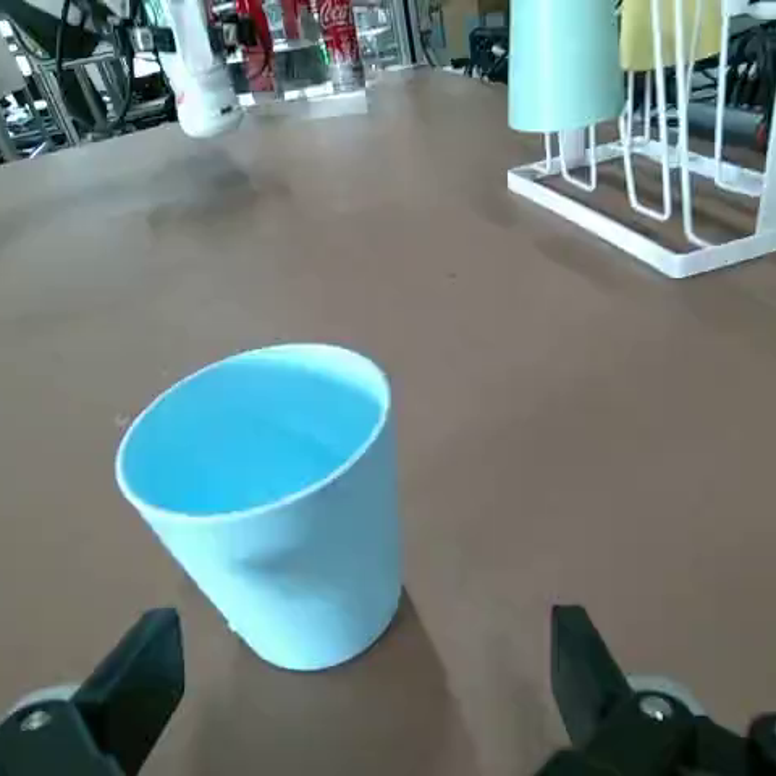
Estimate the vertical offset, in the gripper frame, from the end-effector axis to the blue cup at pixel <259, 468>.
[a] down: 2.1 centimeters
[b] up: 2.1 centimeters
[b]
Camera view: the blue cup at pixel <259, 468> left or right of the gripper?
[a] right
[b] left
[b]
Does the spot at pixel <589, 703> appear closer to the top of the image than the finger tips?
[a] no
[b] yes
[a]
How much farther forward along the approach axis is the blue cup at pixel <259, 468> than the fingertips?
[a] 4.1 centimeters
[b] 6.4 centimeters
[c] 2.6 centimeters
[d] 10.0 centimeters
[b]
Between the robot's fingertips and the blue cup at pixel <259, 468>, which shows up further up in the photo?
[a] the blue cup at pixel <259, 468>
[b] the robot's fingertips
[a]
